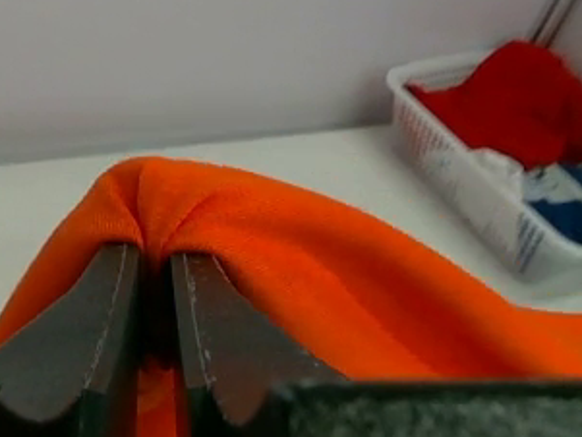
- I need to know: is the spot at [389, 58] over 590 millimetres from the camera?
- Yes
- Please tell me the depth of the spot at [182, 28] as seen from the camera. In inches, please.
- Approximately 34.2 inches
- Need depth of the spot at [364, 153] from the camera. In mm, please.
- Approximately 1062 millimetres
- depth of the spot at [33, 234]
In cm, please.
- Approximately 80.9 centimetres
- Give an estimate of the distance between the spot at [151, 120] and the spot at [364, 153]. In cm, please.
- Approximately 29.8 centimetres
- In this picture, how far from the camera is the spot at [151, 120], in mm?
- Approximately 955 millimetres
